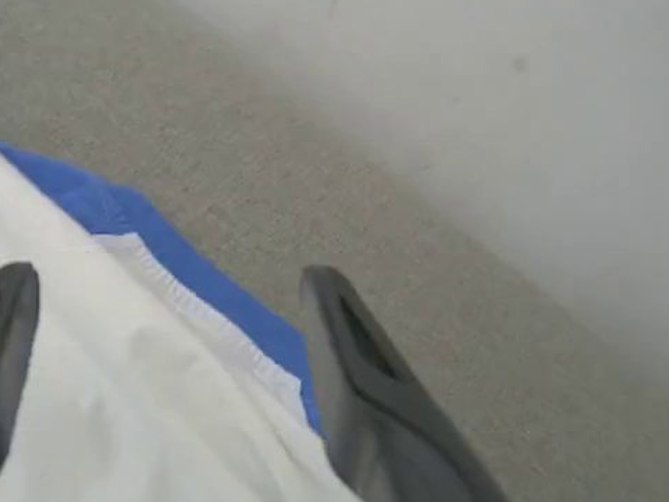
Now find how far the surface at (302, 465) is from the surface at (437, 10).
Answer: Roughly 0.299 m.
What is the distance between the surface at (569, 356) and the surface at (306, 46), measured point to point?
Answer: Somewhere around 0.279 m.
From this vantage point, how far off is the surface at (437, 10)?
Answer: That's 0.446 m.
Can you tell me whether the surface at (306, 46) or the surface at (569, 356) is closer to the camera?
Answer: the surface at (569, 356)
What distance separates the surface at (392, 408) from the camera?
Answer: Around 0.085 m.
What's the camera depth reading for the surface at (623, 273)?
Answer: About 0.485 m.
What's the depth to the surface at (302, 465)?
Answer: 0.274 m from the camera.
